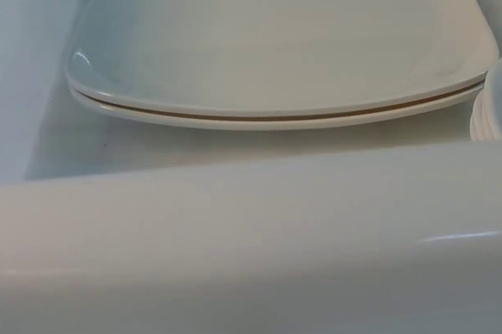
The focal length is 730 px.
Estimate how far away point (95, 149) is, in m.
0.369
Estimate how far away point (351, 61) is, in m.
0.434
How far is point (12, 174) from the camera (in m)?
0.344
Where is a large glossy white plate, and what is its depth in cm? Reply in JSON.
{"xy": [252, 21], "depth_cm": 47.2}
